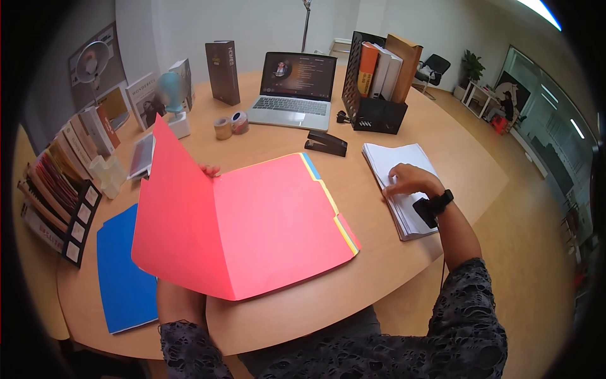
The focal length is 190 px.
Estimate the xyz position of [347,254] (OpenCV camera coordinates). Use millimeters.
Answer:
(72, 118, 343)

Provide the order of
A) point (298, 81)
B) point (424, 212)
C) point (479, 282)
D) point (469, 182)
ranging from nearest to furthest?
point (479, 282) < point (424, 212) < point (469, 182) < point (298, 81)

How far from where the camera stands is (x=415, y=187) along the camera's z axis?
1.174ft

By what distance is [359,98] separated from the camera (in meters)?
0.574

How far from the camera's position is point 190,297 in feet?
0.784

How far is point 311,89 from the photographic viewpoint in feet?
2.361

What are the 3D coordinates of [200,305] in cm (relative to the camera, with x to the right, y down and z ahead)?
(-19.1, 20.1, 26.1)

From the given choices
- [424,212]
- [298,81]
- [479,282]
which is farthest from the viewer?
[298,81]

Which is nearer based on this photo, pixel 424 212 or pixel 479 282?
pixel 479 282

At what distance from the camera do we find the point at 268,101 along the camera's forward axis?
70.0 cm

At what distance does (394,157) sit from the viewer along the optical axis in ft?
1.733

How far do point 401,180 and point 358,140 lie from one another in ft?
0.857

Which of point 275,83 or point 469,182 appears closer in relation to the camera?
point 469,182

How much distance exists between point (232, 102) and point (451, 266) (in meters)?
0.891

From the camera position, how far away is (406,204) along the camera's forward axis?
0.430m

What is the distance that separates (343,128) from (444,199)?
41.9cm

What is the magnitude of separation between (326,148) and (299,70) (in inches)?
16.46

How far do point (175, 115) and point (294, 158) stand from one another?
0.455m

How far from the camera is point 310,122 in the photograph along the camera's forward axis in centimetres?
62.9

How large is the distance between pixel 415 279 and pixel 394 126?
954 mm

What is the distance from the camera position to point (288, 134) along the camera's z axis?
1.867ft

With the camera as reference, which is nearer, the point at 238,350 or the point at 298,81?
the point at 238,350

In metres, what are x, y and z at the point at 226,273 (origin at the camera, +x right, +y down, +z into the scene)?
(-0.147, 0.145, 0.302)
